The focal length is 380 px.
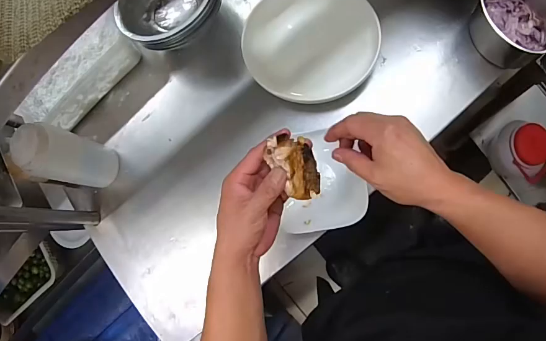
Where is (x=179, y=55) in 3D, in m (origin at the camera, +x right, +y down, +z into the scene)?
(-0.182, -0.221, 0.694)

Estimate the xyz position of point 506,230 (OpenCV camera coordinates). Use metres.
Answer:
(0.226, 0.059, 0.317)

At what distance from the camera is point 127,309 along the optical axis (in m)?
0.941

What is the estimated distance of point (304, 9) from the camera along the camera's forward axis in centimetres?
59.5

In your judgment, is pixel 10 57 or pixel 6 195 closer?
pixel 10 57

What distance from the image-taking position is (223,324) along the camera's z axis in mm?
396

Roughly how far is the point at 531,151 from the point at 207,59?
35.73 inches

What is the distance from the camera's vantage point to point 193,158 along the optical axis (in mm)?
644

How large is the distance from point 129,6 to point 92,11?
377mm

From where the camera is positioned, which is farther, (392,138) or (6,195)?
(6,195)

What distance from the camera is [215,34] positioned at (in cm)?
67.5

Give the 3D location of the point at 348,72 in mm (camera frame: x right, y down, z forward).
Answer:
(119, -158, 587)

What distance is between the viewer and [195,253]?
62.6 centimetres

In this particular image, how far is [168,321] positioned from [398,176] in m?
0.485

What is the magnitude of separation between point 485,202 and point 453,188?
0.037 m

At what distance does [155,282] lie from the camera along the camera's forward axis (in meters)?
0.631

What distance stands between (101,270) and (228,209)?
72.4 cm

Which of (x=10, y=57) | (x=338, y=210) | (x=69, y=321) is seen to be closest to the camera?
(x=10, y=57)

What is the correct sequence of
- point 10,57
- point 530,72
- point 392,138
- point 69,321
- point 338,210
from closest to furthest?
point 10,57 < point 392,138 < point 338,210 < point 530,72 < point 69,321

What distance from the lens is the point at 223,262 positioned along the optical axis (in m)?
0.411

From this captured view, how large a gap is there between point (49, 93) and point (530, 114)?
57.97 inches

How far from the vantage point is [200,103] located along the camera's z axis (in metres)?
0.655

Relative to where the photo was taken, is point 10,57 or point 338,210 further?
point 338,210
